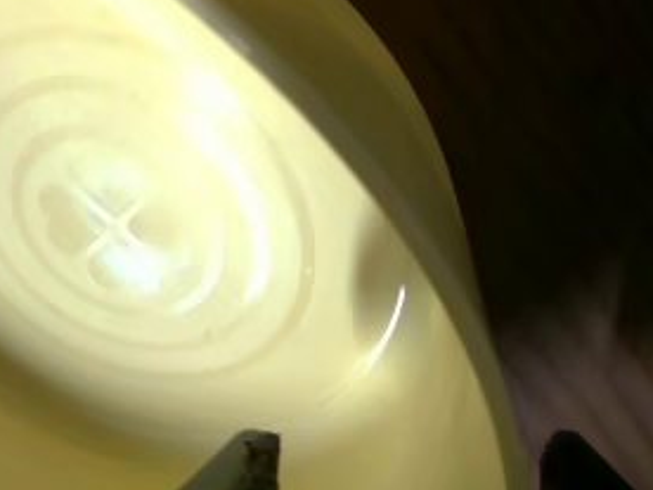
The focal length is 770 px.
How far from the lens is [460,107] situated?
0.299ft

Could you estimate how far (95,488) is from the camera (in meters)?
0.13

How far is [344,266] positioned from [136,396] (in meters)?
0.04

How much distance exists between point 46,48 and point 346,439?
6.6 centimetres

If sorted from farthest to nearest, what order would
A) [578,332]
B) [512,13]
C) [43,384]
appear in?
1. [43,384]
2. [578,332]
3. [512,13]

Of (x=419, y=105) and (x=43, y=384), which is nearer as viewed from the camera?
(x=419, y=105)

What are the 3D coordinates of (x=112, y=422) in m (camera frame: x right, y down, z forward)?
(-0.034, 0.028, 0.127)

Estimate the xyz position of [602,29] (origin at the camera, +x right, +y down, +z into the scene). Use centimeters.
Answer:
(3.1, -2.4, 8.2)

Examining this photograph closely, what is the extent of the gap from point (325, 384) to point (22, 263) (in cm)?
4.7

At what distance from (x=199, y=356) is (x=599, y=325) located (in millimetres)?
57

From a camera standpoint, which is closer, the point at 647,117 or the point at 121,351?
the point at 647,117

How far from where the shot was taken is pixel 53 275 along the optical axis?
114mm

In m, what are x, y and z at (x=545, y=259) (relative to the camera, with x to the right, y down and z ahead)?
(0.029, 0.002, 0.100)

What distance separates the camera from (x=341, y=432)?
0.373ft

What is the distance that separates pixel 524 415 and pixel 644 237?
35mm

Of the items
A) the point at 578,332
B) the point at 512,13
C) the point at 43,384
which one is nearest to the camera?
the point at 512,13

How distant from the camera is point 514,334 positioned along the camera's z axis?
0.11m

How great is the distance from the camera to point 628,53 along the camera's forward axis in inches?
3.25

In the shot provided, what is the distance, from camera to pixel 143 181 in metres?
0.10

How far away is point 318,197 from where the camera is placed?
0.10 meters

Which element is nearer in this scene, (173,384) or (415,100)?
(415,100)

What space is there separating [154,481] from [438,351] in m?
0.06

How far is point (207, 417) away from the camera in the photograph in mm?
122
